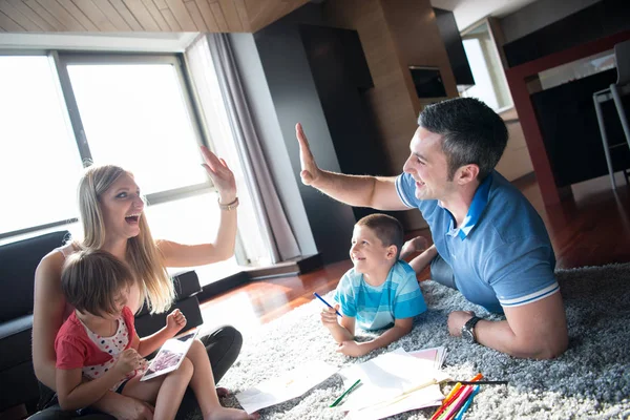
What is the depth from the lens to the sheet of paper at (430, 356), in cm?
133.7
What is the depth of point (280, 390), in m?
1.42
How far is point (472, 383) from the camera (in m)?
1.11
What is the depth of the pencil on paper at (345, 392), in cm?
124.6
